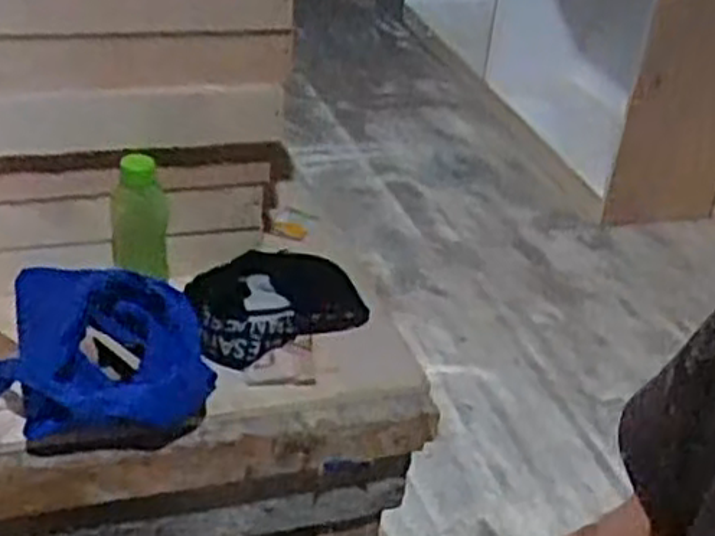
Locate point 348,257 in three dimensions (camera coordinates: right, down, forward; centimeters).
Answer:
(-2.5, -2.9, 251.8)

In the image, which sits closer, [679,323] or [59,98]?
[59,98]

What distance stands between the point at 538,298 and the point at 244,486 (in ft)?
4.757

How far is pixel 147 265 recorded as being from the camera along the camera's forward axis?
1.250 meters

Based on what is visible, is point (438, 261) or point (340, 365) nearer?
point (340, 365)

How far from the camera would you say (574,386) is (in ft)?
7.102

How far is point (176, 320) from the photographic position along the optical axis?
1082mm

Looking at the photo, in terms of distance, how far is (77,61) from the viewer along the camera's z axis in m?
1.088

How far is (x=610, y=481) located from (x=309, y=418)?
1123 millimetres

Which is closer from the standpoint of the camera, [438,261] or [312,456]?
[312,456]

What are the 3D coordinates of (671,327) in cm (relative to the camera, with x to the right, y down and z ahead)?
(72.6, 13.9, 221.1)

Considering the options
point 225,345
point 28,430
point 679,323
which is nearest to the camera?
point 28,430

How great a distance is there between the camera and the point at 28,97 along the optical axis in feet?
3.349

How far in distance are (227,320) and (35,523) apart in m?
0.308

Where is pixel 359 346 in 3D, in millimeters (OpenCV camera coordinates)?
(3, 96, 1159)

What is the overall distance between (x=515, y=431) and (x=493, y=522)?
0.240 m

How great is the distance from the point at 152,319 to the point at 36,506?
9.23 inches

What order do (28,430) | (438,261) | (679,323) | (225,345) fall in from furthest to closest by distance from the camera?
(438,261) > (679,323) > (225,345) > (28,430)

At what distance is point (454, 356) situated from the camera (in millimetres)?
2253

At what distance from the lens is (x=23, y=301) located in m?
1.051

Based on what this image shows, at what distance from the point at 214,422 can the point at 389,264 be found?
5.119 feet

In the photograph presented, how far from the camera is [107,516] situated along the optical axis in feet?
3.450

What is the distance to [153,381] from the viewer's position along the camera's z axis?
1.045 m
